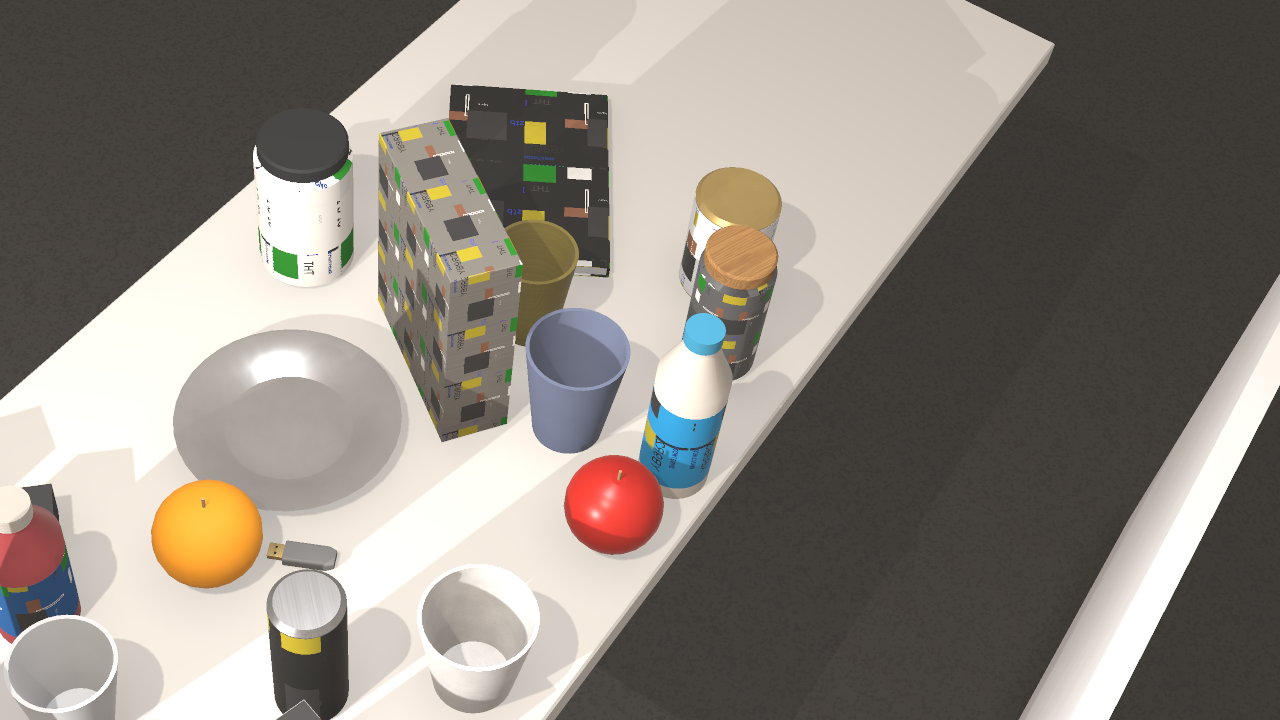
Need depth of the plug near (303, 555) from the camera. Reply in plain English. Maybe 4.4 feet.
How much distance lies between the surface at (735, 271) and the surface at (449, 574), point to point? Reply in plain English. I'd say 1.1 feet.
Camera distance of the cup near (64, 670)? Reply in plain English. 4.1 feet or so.
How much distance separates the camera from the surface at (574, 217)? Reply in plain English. Roughly 5.2 feet from the viewpoint.
